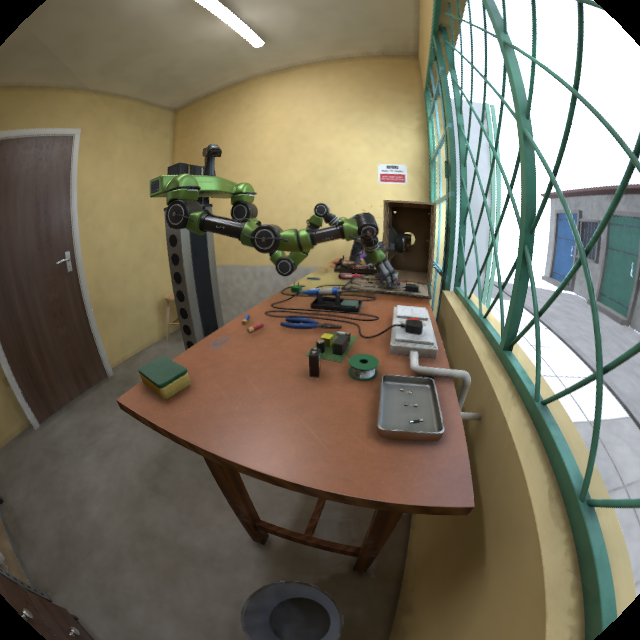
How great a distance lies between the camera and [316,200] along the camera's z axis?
1.796 metres

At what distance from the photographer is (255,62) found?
4.090 ft

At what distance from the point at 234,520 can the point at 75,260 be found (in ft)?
6.522

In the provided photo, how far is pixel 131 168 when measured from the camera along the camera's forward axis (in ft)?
5.160

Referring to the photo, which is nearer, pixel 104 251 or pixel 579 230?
pixel 104 251

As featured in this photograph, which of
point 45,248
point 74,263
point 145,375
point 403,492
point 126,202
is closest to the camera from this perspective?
point 403,492

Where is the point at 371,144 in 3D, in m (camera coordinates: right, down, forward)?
(0.375, -1.276, 1.514)

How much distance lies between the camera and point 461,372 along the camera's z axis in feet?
1.309

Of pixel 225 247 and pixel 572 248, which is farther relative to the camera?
pixel 572 248

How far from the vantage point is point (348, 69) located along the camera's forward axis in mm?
1288

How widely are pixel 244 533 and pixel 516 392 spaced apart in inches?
39.58

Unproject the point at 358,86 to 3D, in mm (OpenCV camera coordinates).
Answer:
(293, -1780, 1338)

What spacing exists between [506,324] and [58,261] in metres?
2.391

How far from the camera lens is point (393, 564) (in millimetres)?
570

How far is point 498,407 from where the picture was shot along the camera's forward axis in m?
0.347

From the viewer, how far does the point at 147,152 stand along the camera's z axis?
1675 mm

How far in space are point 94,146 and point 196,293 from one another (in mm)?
1786

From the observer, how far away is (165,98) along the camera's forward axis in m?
1.461

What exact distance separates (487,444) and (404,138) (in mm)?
1892

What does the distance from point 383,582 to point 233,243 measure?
248.2 centimetres

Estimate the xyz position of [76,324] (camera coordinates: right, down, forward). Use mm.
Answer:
(-1842, 34, 1291)

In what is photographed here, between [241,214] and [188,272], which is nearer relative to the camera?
[188,272]

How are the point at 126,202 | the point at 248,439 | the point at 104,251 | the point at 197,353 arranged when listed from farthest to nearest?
the point at 126,202 → the point at 104,251 → the point at 197,353 → the point at 248,439
